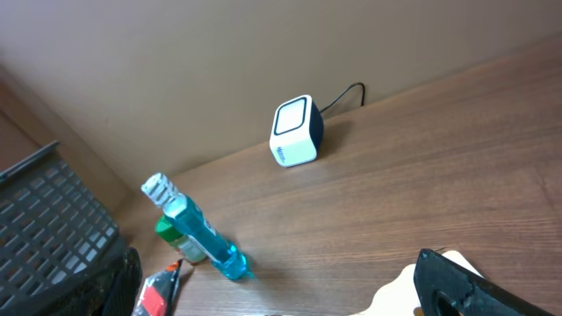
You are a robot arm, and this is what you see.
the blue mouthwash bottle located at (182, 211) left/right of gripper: left
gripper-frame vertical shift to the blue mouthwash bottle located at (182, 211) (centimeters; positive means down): 12
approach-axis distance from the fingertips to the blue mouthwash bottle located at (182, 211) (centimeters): 20
